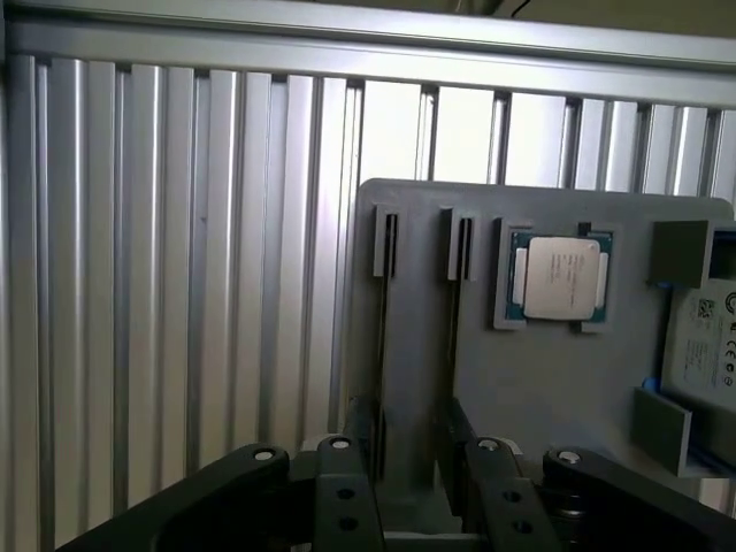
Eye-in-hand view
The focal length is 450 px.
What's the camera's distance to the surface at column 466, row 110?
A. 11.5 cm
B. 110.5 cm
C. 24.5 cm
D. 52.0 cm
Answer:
C.
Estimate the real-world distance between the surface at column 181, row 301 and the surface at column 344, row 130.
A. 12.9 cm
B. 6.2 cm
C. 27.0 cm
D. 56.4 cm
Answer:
A.
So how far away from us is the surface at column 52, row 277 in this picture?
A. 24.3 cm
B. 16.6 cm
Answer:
A.
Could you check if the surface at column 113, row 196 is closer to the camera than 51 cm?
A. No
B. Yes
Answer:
B.
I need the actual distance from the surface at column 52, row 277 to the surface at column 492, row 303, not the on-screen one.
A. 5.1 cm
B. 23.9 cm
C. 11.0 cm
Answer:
B.
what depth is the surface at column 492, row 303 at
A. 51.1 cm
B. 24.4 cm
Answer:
B.
